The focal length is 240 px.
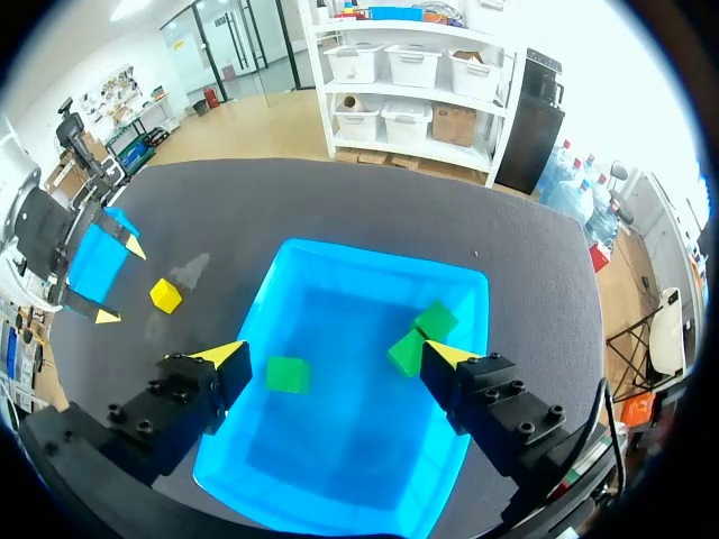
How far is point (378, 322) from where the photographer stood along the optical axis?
0.217 meters

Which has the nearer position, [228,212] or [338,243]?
[338,243]

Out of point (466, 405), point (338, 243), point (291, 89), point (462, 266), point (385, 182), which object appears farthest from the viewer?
point (291, 89)

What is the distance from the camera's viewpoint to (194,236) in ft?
1.064

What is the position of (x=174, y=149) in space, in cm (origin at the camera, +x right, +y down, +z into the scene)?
(-231.6, -152.8, 233.4)

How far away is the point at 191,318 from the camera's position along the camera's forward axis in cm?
24.8

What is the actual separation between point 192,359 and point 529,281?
0.314 meters

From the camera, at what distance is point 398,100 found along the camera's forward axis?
4.048 feet

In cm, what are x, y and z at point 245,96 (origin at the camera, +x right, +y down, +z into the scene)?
(-157.8, -263.0, 282.4)

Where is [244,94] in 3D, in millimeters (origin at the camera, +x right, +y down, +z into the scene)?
(-1594, -2645, 2806)

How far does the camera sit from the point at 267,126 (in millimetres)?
2079

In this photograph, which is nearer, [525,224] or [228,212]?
[525,224]

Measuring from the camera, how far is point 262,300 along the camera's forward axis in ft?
0.568

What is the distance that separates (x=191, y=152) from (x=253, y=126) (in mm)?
819

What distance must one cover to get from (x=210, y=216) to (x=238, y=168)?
0.124 m

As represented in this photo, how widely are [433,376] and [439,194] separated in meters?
0.269

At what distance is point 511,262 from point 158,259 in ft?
1.709

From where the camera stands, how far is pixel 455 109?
108.4cm

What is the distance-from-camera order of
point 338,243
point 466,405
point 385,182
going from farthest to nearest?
point 385,182, point 338,243, point 466,405

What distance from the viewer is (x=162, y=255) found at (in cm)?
31.5

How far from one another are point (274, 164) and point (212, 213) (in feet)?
0.462

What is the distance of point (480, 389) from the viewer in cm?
6.3

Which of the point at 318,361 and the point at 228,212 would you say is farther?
the point at 228,212
